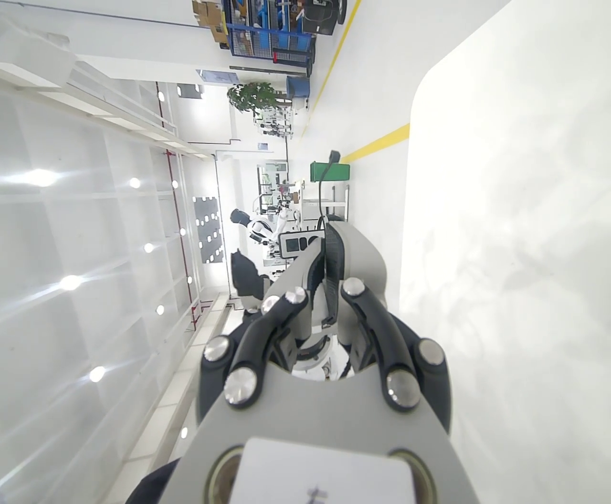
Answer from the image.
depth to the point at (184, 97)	608.9 cm
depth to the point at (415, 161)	36.7 cm
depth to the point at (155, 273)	539.5 cm
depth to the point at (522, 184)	20.8 cm
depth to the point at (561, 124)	17.8 cm
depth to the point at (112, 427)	402.7 cm
